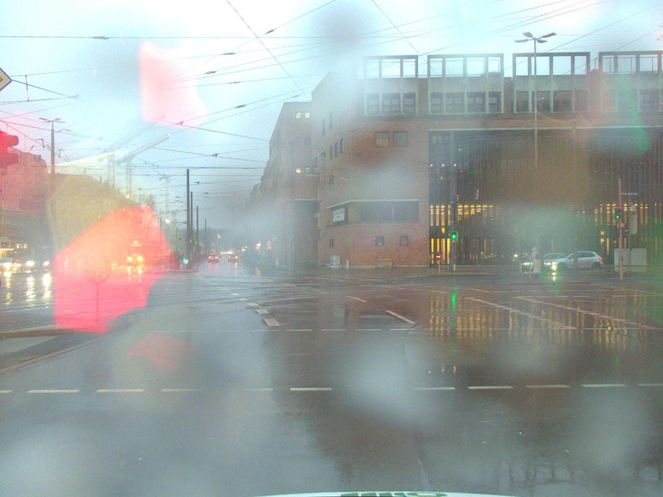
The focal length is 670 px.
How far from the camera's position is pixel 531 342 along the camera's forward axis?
1619 inches

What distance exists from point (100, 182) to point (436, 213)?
57117 millimetres

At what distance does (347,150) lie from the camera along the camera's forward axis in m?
67.9

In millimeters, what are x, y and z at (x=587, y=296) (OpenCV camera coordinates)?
(15573, 2812, 40164)

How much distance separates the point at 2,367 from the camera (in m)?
9.03

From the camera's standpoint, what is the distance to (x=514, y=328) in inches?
1638

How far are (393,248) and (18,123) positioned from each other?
5694cm

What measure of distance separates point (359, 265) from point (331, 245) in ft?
34.4

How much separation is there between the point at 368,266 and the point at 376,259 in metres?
1.12

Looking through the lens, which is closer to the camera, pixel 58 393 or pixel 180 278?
pixel 58 393

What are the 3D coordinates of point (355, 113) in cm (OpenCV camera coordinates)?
(243, -1282, 6641)

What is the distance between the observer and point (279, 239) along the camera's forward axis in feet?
259

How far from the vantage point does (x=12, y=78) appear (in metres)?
10.1

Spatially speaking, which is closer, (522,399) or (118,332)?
(118,332)

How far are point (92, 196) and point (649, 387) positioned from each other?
827 centimetres

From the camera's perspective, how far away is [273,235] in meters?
78.8

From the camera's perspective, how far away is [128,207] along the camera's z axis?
1079 centimetres

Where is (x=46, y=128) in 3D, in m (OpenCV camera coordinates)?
(-4.32, -1.74, 10.33)

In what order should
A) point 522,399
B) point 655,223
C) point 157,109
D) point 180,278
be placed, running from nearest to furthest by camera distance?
point 157,109 → point 522,399 → point 180,278 → point 655,223

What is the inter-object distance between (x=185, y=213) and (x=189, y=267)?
14.1 ft

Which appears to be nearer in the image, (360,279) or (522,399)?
(522,399)

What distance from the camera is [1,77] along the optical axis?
10.0 meters

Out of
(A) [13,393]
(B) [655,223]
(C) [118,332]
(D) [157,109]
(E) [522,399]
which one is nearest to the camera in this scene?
(A) [13,393]
